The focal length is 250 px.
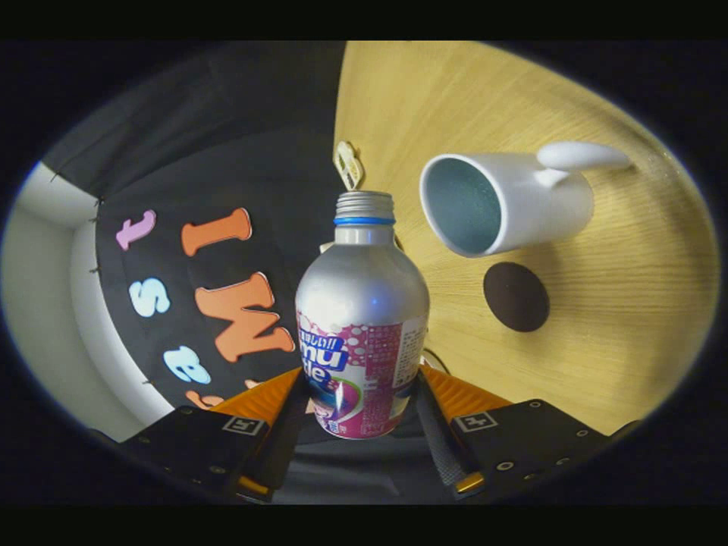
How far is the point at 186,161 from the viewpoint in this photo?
1.876 feet

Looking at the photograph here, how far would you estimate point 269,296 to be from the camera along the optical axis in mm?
718

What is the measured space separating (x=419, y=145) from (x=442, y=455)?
308 mm

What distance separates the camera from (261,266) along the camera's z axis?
70.2 centimetres

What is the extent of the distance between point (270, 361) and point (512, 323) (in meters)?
0.759

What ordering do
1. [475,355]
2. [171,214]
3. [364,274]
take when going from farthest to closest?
[171,214], [475,355], [364,274]

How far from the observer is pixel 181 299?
655 millimetres

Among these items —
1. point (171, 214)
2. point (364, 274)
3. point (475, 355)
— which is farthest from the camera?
point (171, 214)

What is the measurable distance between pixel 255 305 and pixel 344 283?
0.707 m

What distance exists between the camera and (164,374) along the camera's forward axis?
2.158 feet

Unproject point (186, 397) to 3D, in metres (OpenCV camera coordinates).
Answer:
(-0.718, 0.577, 0.690)

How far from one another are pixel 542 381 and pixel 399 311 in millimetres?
211

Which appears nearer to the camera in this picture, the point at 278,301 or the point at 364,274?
the point at 364,274

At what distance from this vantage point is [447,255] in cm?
30.3

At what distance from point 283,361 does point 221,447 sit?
79.0 cm

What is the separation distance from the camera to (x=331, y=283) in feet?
0.319

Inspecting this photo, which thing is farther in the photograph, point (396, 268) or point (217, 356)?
point (217, 356)

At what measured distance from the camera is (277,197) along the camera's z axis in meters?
0.678

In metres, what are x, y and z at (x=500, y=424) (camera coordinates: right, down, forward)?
(0.049, 0.060, 0.061)

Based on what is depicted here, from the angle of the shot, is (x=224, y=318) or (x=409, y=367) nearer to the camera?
(x=409, y=367)

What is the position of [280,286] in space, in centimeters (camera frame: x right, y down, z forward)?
(-25.3, 4.5, 72.1)

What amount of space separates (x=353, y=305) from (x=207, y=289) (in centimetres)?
75.9

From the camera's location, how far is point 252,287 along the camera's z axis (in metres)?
0.703
